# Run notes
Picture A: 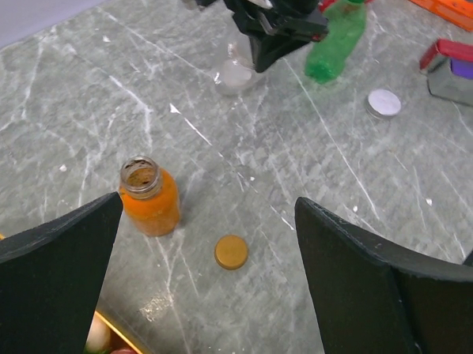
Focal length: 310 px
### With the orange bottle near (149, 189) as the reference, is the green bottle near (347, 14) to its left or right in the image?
right

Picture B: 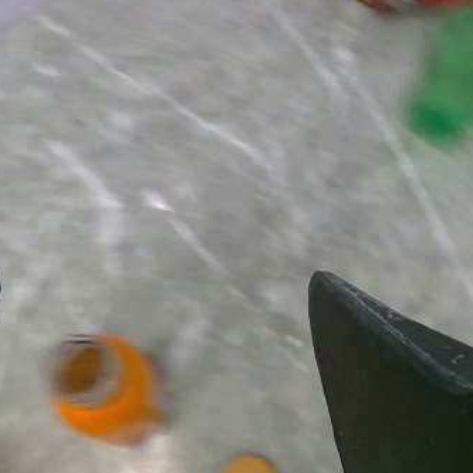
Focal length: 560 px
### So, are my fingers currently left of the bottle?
No.

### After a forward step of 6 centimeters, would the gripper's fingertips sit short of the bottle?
No.

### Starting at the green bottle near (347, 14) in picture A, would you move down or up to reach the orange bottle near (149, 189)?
down

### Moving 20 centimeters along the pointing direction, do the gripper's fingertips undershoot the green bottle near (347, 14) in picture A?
Yes.

